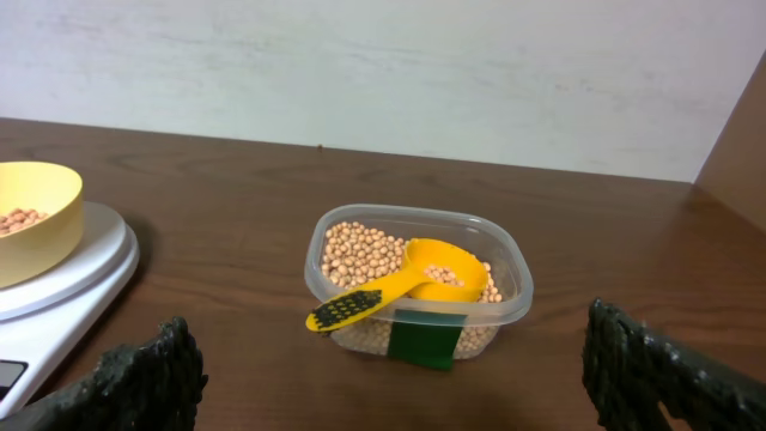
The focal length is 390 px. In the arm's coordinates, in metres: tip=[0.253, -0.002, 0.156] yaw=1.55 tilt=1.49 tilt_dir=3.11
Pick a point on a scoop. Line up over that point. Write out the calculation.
Scoop: pixel (357, 303)
Spot straight below the gripper: below the picture
Offset right in the picture ≈ -0.004 m
Offset up in the picture ≈ 0.105 m
Picture right, in the arm's axes = (cos(yaw), sin(yaw)) = (cos(1.55), sin(1.55)) = (0.021, 1.000)
Picture up, in the arm's axes = (-sin(yaw), cos(yaw)) = (-1.000, 0.021)
Move = offset right · picture right + offset up · picture up = -0.004 · (0.021, 1.000) + 0.105 · (-1.000, 0.021) = (-0.105, -0.002) m
Target = tip + move = (0.253, -0.002) + (-0.105, -0.002) = (0.148, -0.004) m
Length of the move = √((-0.105)² + (-0.002)²) = 0.105 m
Lined up already (within 0.02 m)? 0.105 ≥ 0.02, so no
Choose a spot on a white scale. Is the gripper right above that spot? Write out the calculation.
White scale: pixel (54, 304)
Spot straight below the gripper: below the picture
Offset right in the picture ≈ -0.214 m
Offset up in the picture ≈ 0.136 m
Picture right, in the arm's axes = (cos(yaw), sin(yaw)) = (cos(1.55), sin(1.55)) = (0.021, 1.000)
Picture up, in the arm's axes = (-sin(yaw), cos(yaw)) = (-1.000, 0.021)
Move = offset right · picture right + offset up · picture up = -0.214 · (0.021, 1.000) + 0.136 · (-1.000, 0.021) = (-0.140, -0.211) m
Target = tip + move = (0.253, -0.002) + (-0.140, -0.211) = (0.113, -0.213) m
Length of the move = √((-0.140)² + (-0.211)²) = 0.253 m
Lined up (within 0.02 m)? 0.253 ≥ 0.02, so no
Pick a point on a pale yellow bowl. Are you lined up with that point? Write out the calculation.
Pale yellow bowl: pixel (41, 186)
Spot straight below the gripper: below the picture
Offset right in the picture ≈ -0.267 m
Offset up in the picture ≈ 0.215 m
Picture right, in the arm's axes = (cos(yaw), sin(yaw)) = (cos(1.55), sin(1.55)) = (0.021, 1.000)
Picture up, in the arm's axes = (-sin(yaw), cos(yaw)) = (-1.000, 0.021)
Move = offset right · picture right + offset up · picture up = -0.267 · (0.021, 1.000) + 0.215 · (-1.000, 0.021) = (-0.221, -0.262) m
Target = tip + move = (0.253, -0.002) + (-0.221, -0.262) = (0.032, -0.264) m
Length of the move = √((-0.221)² + (-0.262)²) = 0.343 m
Lined up (within 0.02 m)? 0.343 ≥ 0.02, so no
